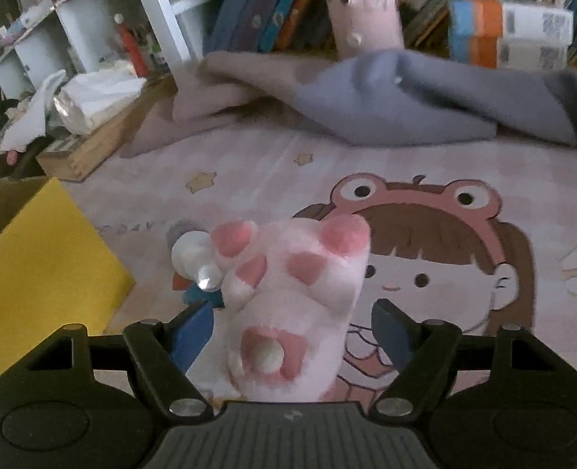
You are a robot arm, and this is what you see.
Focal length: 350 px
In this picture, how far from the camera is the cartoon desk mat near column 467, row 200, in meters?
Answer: Maybe 0.252 meters.
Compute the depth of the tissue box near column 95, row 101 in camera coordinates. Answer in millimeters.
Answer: I'd say 381 millimeters.
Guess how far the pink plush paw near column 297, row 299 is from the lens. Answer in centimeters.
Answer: I'd estimate 15.5 centimeters.
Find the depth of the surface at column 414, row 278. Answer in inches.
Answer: Depth: 8.6 inches.
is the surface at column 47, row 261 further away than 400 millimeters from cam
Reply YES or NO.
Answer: NO.
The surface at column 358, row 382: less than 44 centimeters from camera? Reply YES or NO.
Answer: YES.
